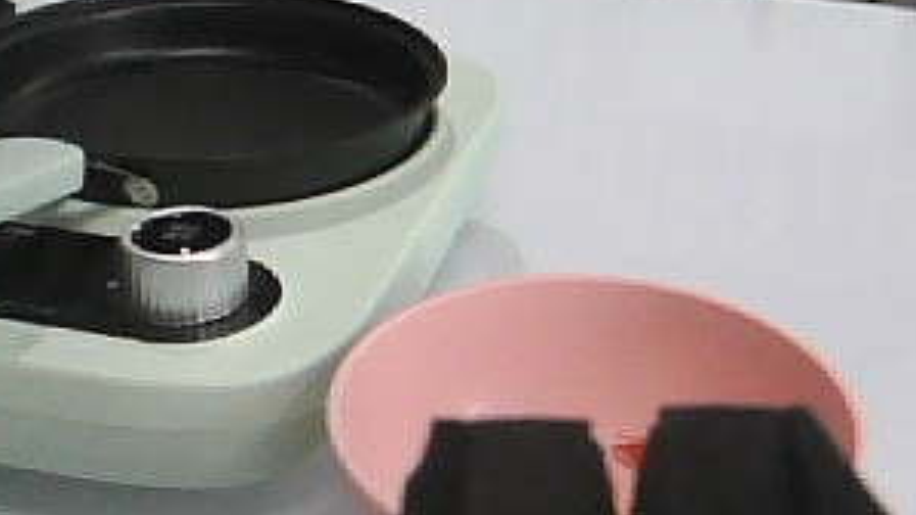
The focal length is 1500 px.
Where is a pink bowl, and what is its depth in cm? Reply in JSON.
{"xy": [592, 390], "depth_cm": 42.7}
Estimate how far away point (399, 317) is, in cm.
39.8
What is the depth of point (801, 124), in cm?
71.1
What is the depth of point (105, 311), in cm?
39.2
